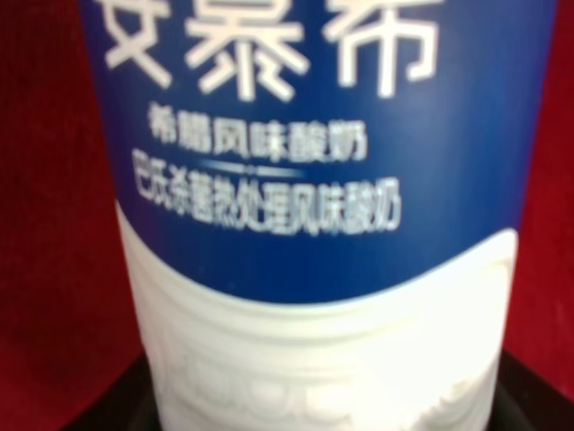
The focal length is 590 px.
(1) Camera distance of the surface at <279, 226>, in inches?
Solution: 2.3 in
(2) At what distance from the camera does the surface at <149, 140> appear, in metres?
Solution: 0.061 m
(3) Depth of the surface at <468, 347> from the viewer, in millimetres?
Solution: 69 mm
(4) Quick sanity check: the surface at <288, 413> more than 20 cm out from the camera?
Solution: no
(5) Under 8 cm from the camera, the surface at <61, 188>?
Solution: no
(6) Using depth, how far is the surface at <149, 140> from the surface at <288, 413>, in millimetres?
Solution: 33 mm
